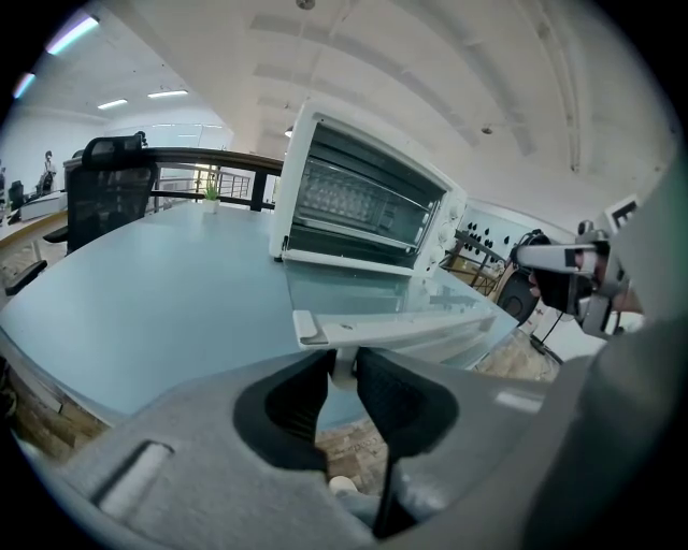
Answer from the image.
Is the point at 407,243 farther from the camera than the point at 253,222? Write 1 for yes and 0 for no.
0

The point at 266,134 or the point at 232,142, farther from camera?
The point at 266,134

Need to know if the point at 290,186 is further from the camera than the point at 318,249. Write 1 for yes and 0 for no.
0

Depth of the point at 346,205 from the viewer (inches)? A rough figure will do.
~12 inches

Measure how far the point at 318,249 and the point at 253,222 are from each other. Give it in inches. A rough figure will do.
~13 inches

